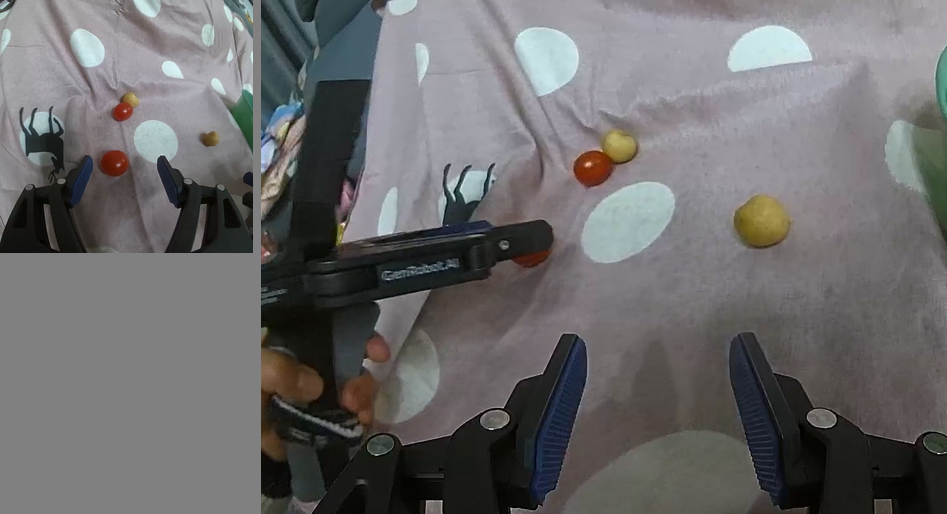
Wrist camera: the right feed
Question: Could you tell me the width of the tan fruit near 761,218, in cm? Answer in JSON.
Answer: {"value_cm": 2.7}

